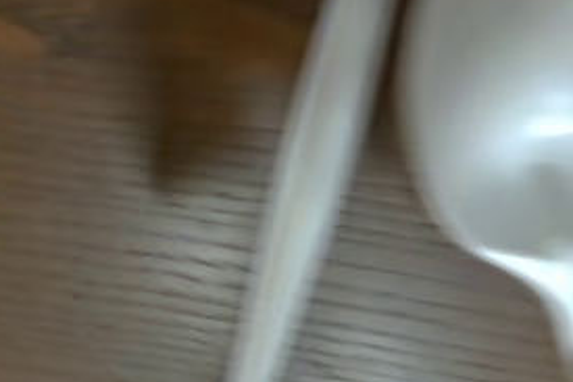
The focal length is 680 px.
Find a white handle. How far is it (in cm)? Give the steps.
Pixel: (342, 65)
Endpoints: (277, 165), (345, 184)
Apparent size = sqrt((345 - 277)^2 + (184 - 165)^2) = 71 px
Actual size ≈ 1.3 cm
Depth = focal length * actual size / apparent size = 680 * 1.3 / 71 = 12.5 cm
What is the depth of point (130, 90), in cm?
12.5
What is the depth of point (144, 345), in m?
0.148
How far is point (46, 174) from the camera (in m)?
0.135
